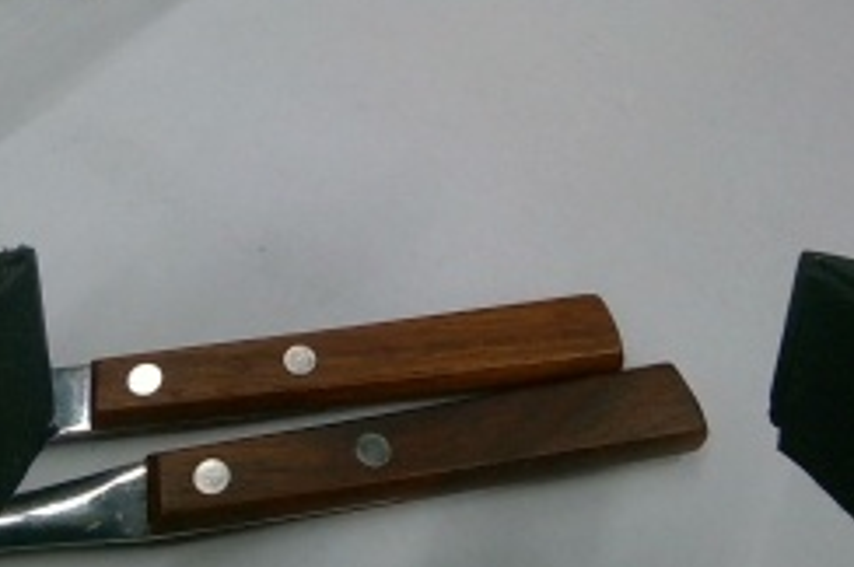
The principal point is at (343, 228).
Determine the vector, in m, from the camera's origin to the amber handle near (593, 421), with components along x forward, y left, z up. (0.133, -0.044, -0.034)
